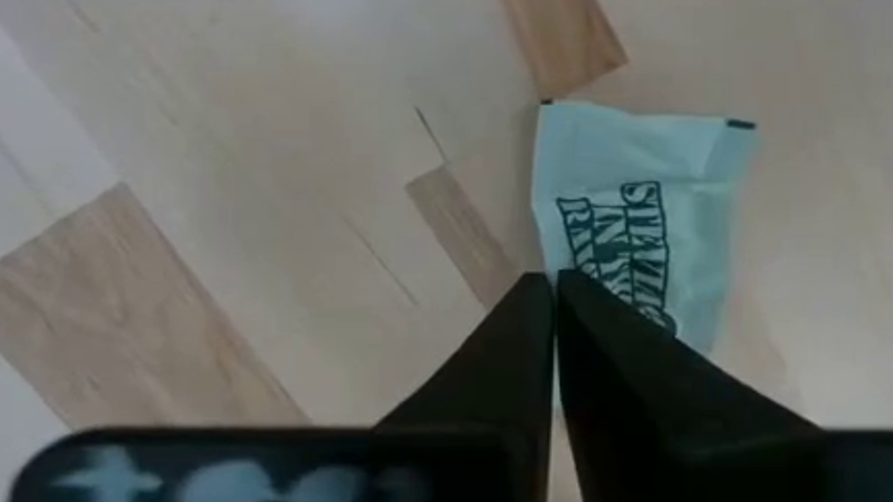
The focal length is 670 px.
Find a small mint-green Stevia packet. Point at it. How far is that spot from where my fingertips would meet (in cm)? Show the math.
Where the fingertips would meet: pixel (560, 304), depth ≈ 11.0 cm
Small mint-green Stevia packet: pixel (643, 229), depth ≈ 10.6 cm
Forward = object depth − fingertip depth = 10.6 − 11.0 = -0.4 cm
Right of the fingertips ≈ 1.3 cm
Down from the fingertips ≈ -1.2 cm
Total distance = √(forward² + right² + down²) = √((-0.4)² + 1.3² + (-1.2)²) = 1.8 cm
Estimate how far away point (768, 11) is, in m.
0.099
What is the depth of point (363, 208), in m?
0.112
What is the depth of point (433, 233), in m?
0.113
